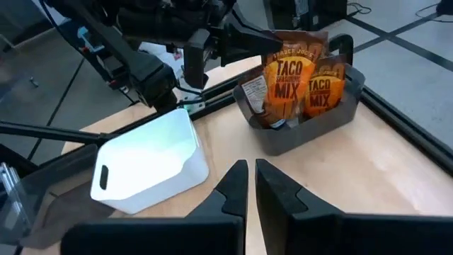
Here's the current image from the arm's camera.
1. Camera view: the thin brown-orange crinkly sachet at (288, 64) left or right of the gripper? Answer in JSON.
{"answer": "right"}
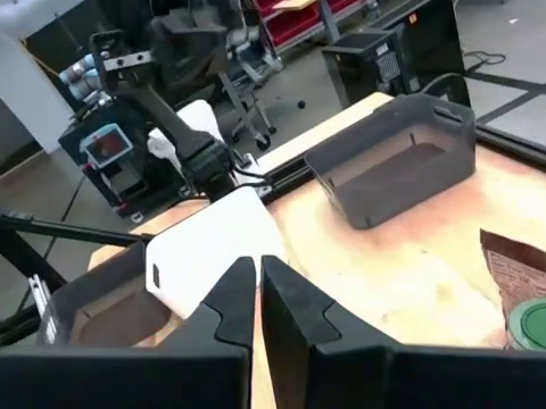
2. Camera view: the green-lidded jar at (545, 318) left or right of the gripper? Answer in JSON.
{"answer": "right"}
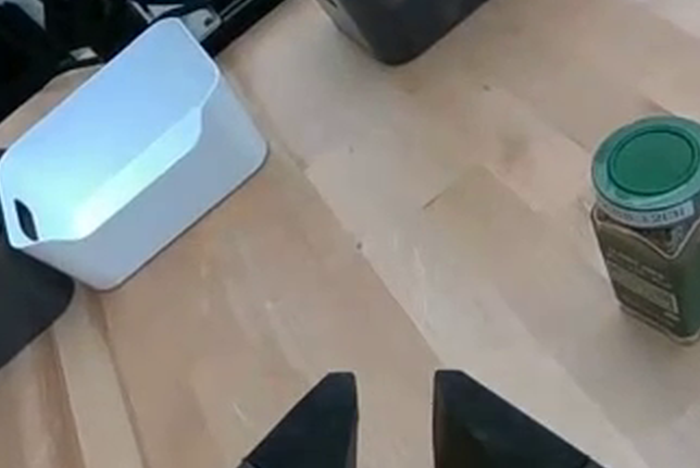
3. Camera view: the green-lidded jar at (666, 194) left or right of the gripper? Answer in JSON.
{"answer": "right"}
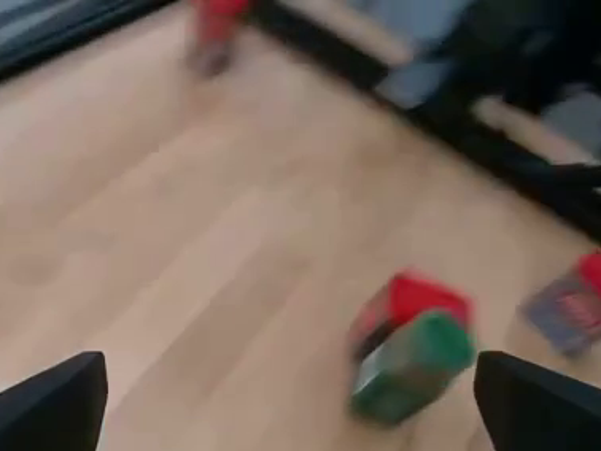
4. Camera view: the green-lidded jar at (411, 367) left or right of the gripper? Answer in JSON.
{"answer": "right"}
